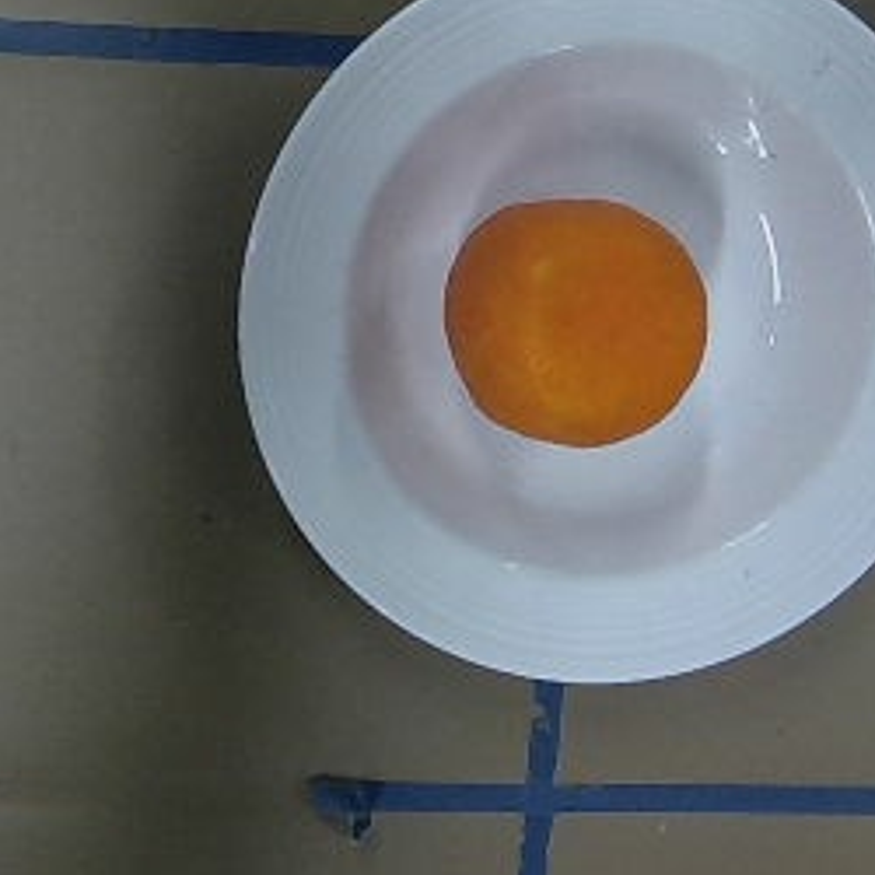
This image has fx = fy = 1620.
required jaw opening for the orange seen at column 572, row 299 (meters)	0.07
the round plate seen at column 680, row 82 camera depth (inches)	19
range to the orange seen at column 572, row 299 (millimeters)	436
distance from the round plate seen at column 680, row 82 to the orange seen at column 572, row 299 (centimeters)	9
